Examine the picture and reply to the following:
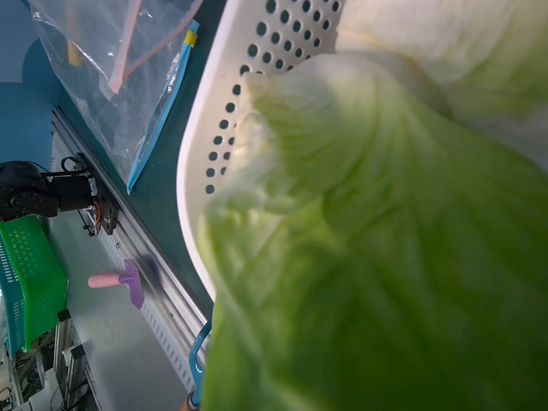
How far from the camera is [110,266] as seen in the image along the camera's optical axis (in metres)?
0.455

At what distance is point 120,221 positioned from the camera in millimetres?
411

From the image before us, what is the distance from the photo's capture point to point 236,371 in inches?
2.49

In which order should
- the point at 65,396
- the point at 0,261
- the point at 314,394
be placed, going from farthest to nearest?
the point at 65,396, the point at 0,261, the point at 314,394

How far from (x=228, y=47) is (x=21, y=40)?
0.695 m

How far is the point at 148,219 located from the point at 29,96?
0.520m

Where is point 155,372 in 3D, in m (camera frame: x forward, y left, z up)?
(0.396, 0.207, -0.271)

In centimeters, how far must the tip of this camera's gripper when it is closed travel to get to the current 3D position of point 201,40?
26.9

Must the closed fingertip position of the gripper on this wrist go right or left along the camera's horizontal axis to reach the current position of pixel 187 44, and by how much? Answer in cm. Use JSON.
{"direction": "left", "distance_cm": 9.0}

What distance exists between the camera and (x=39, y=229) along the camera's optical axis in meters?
0.694

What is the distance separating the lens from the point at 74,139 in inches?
19.45

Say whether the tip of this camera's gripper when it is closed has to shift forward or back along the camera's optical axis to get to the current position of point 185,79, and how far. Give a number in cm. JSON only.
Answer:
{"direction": "forward", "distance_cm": 16.5}

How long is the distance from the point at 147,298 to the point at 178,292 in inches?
3.73

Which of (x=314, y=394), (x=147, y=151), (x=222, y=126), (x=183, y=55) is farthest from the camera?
(x=147, y=151)

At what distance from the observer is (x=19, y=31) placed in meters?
0.444

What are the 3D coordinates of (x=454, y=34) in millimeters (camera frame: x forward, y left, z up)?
(82, -62, 55)

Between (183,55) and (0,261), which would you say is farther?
(0,261)

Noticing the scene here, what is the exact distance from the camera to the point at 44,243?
66.2 cm

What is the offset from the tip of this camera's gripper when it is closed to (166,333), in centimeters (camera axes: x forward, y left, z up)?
(26.3, 16.4, -14.3)

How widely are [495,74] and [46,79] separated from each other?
0.827 m

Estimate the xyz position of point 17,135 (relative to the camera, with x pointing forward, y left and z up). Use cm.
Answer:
(53.7, 67.4, 17.1)

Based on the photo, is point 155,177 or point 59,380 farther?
point 59,380

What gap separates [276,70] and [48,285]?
81.4 centimetres

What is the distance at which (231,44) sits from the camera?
0.119 m

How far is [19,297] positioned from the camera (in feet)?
1.754

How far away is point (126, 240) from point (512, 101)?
1.585 ft
